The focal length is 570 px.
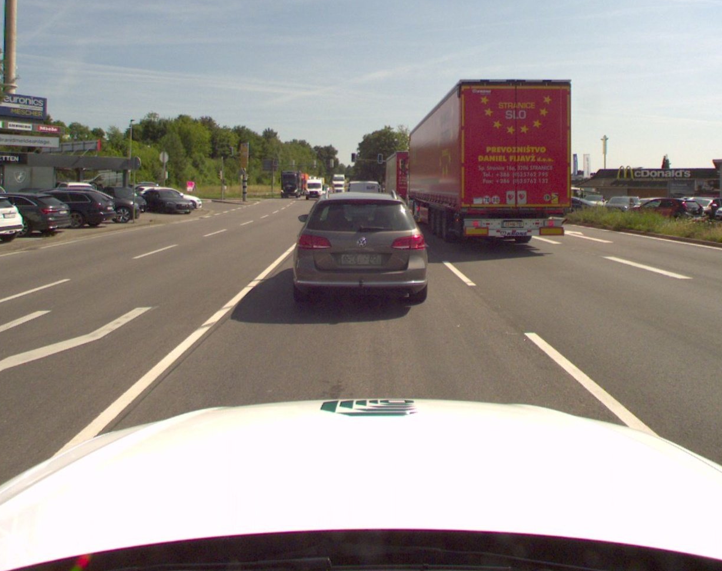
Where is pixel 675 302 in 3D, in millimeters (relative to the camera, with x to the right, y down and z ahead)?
(4042, 190, 7519)

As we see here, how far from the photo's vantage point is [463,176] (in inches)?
502

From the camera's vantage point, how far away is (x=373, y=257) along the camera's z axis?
6.78 meters

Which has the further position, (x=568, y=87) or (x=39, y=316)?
(x=568, y=87)

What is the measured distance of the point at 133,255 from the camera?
14.0 meters

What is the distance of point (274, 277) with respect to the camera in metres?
9.72

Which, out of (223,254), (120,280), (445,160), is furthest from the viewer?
(445,160)

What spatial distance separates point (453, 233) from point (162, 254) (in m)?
7.50

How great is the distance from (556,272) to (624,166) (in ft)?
164

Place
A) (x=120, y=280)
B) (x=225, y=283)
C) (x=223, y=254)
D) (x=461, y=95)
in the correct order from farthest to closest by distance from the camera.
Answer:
(x=223, y=254) → (x=461, y=95) → (x=120, y=280) → (x=225, y=283)

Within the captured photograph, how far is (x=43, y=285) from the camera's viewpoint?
9823 mm

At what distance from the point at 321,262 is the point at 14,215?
14.7 meters

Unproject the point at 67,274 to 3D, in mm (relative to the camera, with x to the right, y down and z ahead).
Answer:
(-5595, -253, 10989)

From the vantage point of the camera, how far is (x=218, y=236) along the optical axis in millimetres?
18731

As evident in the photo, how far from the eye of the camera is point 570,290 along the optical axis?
838 cm

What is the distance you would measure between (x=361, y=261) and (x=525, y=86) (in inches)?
312

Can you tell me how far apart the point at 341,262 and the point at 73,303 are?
3965mm

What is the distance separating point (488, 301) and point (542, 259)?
486 cm

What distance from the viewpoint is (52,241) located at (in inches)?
679

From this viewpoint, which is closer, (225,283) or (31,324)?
(31,324)

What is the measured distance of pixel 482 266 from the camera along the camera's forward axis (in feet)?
36.0

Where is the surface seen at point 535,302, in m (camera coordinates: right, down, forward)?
(2.28, 0.19, 7.63)

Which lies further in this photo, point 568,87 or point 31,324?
point 568,87
